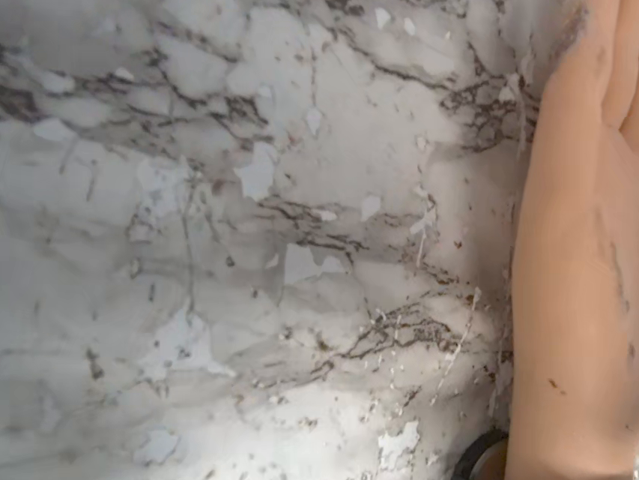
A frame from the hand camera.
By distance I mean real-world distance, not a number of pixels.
Straight-line distance, the spot at pixel (4, 472) to the spot at pixel (470, 122)? No need to be exact. 14cm
Quick check: how far is the spot at pixel (251, 245) from the spot at pixel (243, 4)? No need to be exact. 5cm
What's the distance from my viewpoint to the spot at pixel (4, 472)? No need to be exact. 11cm
depth from camera for the spot at pixel (243, 4)
No need to be exact. 13cm
What's the z-distance of the spot at pixel (295, 285) from the camera? No need to be exact. 14cm
From where this photo was taken, how far away is the spot at pixel (155, 196)? No need to be exact. 12cm
